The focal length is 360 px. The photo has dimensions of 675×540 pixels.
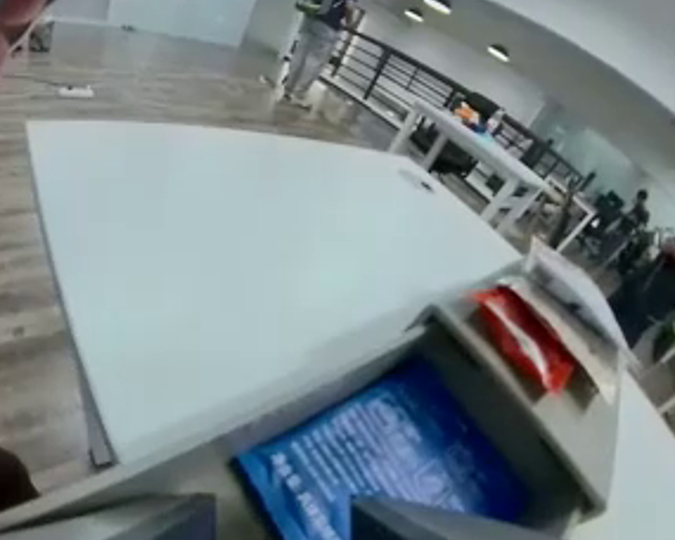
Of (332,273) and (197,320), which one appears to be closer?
(197,320)

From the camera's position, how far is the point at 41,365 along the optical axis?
2.403 ft

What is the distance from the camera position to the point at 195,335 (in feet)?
0.527

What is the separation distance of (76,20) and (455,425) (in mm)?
5663

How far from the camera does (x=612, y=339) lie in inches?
6.80

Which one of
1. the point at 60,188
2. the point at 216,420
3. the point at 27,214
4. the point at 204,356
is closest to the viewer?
the point at 216,420

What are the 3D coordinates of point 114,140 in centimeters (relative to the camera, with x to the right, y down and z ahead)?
(-18.4, -11.6, 26.4)

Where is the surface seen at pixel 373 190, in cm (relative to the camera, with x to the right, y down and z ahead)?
(4.4, -9.6, 43.6)

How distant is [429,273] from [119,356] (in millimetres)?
275

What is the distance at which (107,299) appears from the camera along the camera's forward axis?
5.91 inches

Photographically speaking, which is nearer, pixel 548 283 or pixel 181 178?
pixel 548 283

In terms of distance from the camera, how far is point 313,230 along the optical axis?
0.961ft

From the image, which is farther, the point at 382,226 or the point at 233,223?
the point at 382,226

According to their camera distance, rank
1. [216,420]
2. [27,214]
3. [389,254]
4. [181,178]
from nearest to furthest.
[216,420] < [181,178] < [389,254] < [27,214]

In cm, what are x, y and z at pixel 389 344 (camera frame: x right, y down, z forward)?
(2.1, 2.9, 13.9)

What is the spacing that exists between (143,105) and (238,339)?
2.648 m

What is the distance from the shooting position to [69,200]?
187 millimetres

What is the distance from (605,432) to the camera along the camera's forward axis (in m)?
0.150

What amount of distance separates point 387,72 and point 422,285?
5.541 m

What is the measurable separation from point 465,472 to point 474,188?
4.479 meters

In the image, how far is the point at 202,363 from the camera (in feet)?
0.495

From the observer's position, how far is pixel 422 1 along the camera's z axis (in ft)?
15.417

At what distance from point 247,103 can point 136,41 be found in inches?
75.97
